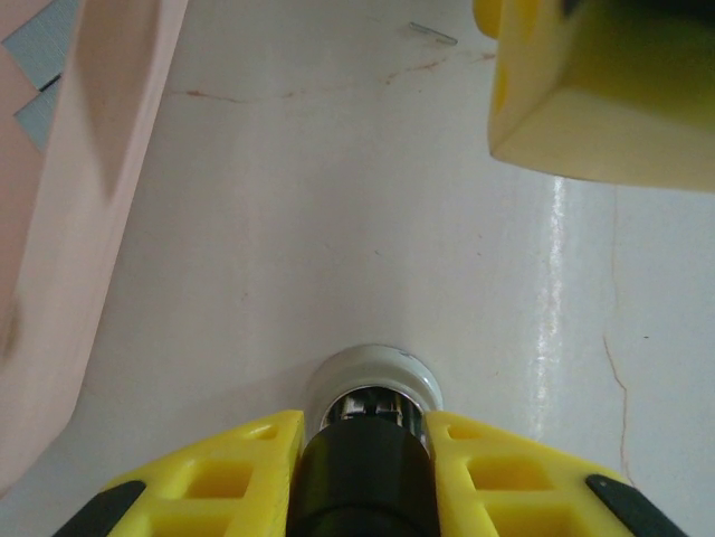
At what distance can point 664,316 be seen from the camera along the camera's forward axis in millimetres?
116

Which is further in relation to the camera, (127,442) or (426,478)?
(127,442)

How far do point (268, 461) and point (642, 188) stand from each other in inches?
4.26

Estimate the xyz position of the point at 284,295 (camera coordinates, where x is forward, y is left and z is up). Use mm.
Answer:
(115, 19, -7)

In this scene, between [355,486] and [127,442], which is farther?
[127,442]

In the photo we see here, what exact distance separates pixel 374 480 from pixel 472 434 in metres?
0.02

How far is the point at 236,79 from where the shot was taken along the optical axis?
106 mm

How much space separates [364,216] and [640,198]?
7.0 cm

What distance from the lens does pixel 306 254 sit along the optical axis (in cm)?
11.3

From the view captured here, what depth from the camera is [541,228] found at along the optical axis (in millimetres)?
112

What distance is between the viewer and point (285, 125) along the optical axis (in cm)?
10.8

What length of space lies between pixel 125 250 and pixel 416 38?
0.09 meters

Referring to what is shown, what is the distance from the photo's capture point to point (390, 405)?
11.0 cm

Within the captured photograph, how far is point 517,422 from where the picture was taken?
12.1 cm

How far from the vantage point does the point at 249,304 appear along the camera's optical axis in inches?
4.55

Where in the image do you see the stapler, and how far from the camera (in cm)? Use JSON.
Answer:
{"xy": [374, 379], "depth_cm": 11.1}

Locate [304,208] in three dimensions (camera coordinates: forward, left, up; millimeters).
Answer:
(111, 14, 15)

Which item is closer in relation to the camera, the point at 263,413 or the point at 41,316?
the point at 41,316
